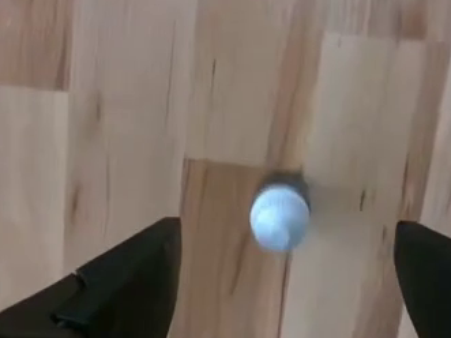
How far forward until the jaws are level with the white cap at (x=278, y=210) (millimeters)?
17mm in the pointing direction.

